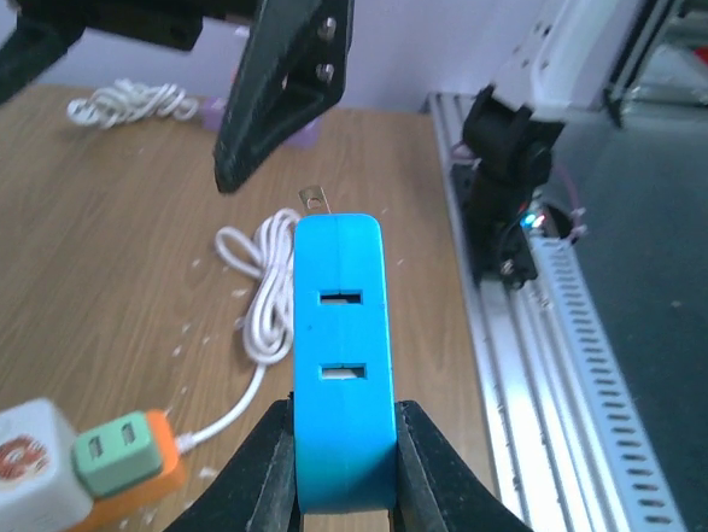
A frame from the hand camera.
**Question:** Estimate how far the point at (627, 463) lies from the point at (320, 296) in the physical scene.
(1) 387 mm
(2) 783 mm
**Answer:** 1

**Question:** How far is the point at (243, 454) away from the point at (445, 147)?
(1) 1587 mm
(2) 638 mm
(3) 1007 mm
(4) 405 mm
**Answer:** 2

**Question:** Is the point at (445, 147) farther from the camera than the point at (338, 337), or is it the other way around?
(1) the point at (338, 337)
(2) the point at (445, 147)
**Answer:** 2

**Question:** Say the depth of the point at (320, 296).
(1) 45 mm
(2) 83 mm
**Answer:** 2

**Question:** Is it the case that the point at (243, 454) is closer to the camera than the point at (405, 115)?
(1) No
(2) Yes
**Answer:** 2

